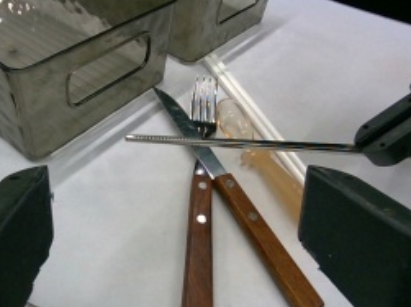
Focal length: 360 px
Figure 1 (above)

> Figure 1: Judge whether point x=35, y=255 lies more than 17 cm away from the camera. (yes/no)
No
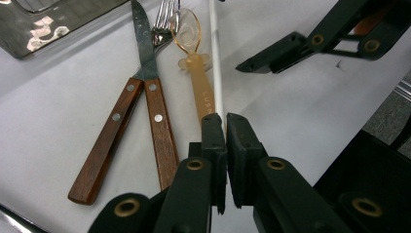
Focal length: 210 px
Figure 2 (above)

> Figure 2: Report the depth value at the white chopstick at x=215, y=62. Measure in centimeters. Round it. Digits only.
18
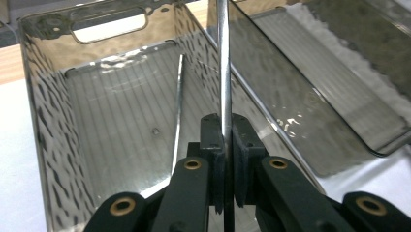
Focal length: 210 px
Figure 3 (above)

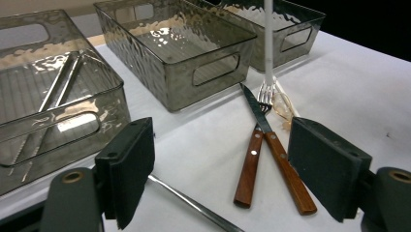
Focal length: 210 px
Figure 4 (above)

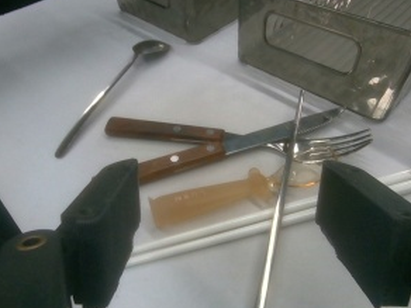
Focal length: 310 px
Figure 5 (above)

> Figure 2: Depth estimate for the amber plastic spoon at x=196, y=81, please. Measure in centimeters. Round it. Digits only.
17
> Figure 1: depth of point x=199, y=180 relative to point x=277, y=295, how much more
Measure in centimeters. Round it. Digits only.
3
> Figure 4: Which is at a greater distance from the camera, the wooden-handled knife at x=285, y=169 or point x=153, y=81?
point x=153, y=81
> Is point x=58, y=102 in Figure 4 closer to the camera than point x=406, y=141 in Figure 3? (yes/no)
No
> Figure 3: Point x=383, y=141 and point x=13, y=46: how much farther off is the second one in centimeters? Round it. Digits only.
6
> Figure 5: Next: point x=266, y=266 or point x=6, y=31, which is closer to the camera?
point x=266, y=266
